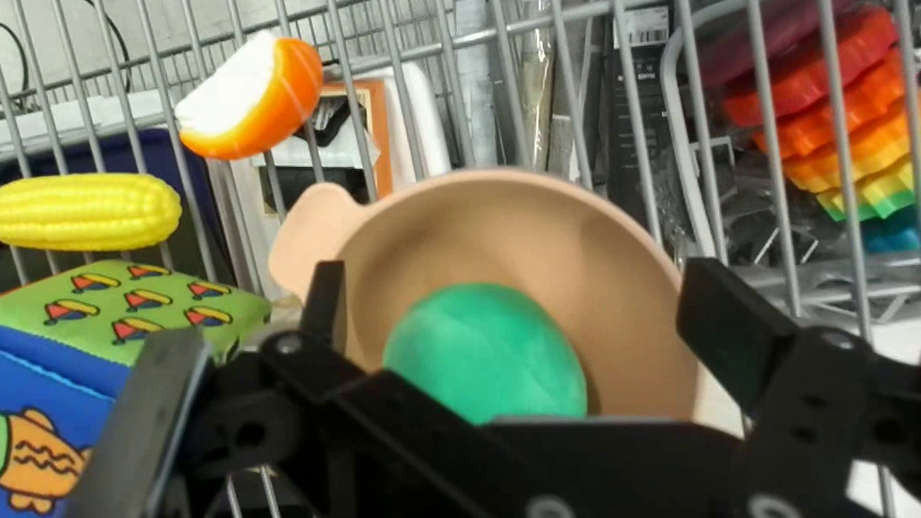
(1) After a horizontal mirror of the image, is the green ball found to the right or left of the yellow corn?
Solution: left
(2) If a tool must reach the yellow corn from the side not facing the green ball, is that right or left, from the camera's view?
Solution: left
